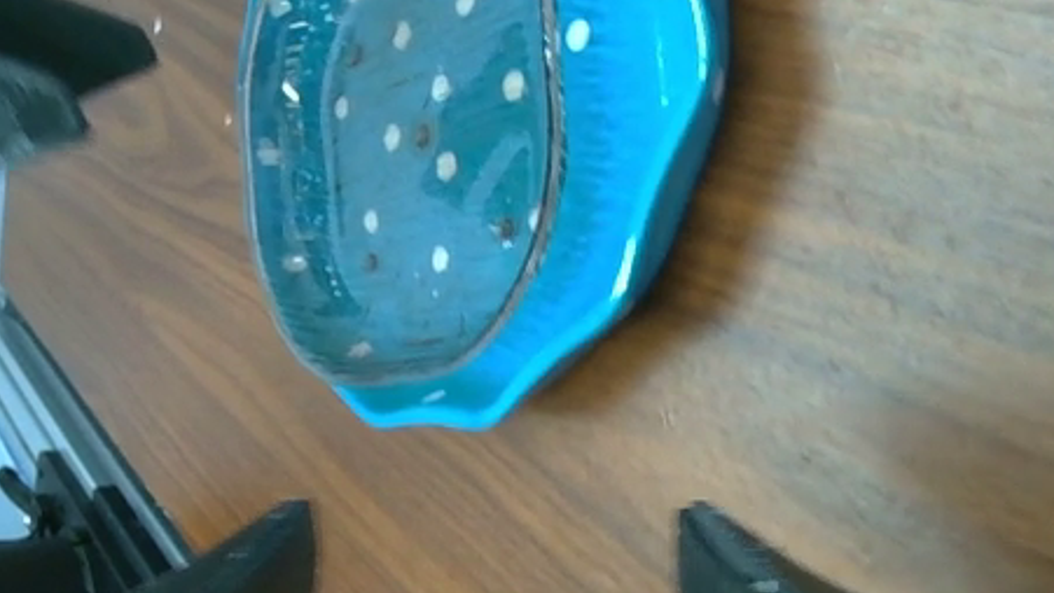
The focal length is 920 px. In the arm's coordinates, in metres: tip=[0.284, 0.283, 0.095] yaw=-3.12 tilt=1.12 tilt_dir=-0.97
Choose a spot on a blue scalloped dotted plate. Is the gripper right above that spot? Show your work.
Blue scalloped dotted plate: pixel (489, 43)
Going straight down, the gripper lands at: (771, 482)
Offset right in the picture ≈ -0.075 m
Offset up in the picture ≈ 0.114 m
Picture right, in the arm's axes = (cos(yaw), sin(yaw)) = (cos(-3.12), sin(-3.12)) = (-1.000, -0.022)
Picture up, in the arm's axes = (-sin(yaw), cos(yaw)) = (0.022, -1.000)
Move = offset right × picture right + offset up × picture up = -0.075 × (-1.000, -0.022) + 0.114 × (0.022, -1.000) = (0.078, -0.112) m
Target = tip + move = (0.284, 0.283) + (0.078, -0.112) = (0.362, 0.171) m
Length of the move = √(0.078² + (-0.112)²) = 0.136 m
Lined up (within 0.02 m)? 0.136 ≥ 0.02, so no
